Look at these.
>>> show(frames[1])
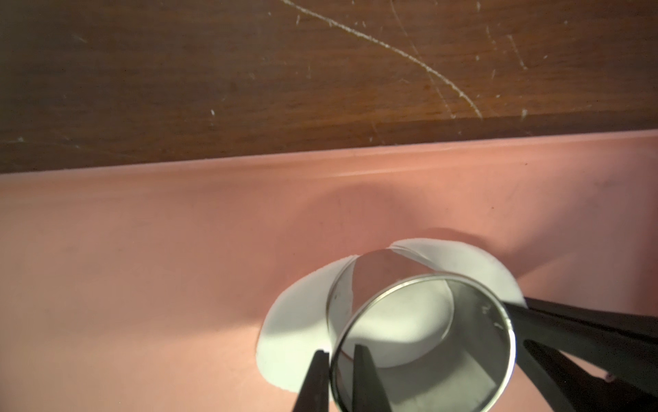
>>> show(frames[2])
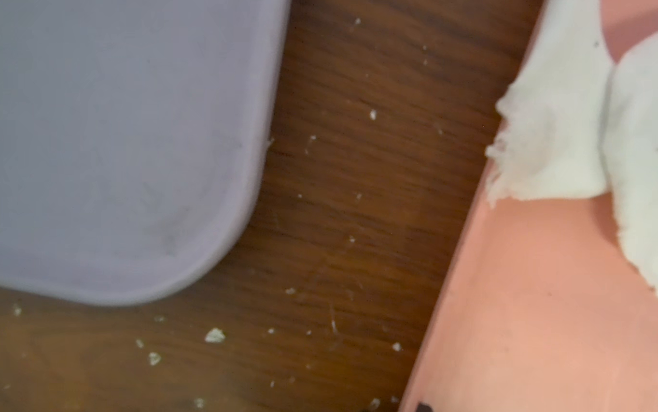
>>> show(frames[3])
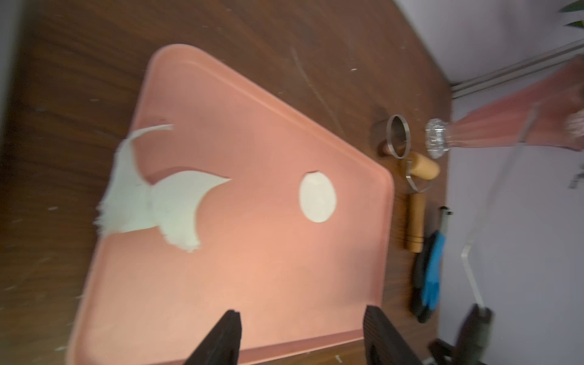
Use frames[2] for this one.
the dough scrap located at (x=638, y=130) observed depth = 7.2 cm.
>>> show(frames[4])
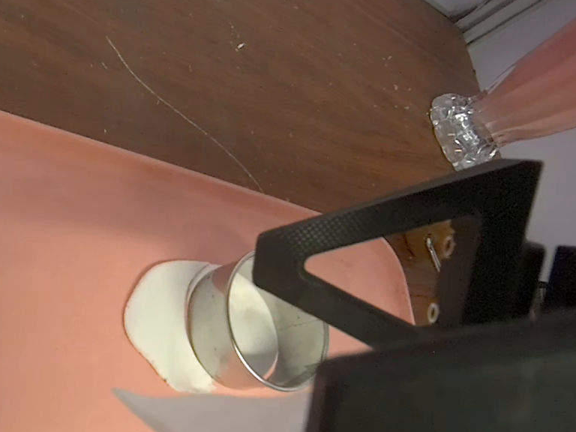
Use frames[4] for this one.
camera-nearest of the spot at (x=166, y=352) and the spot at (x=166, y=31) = The spot at (x=166, y=352).
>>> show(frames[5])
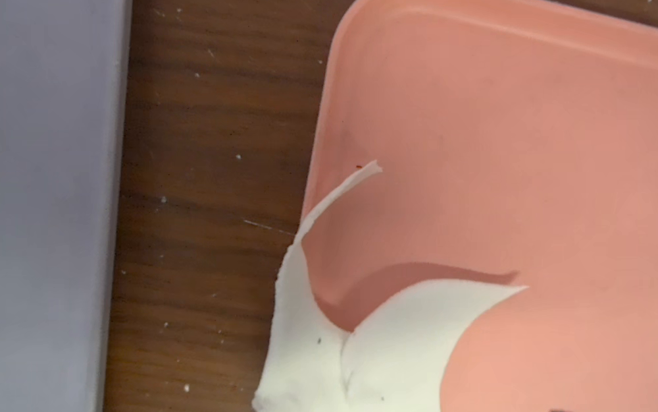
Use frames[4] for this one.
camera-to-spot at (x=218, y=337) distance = 27.2 cm.
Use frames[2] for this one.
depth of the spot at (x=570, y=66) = 7.4 cm.
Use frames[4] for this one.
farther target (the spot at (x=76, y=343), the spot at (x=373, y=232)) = The spot at (x=76, y=343).
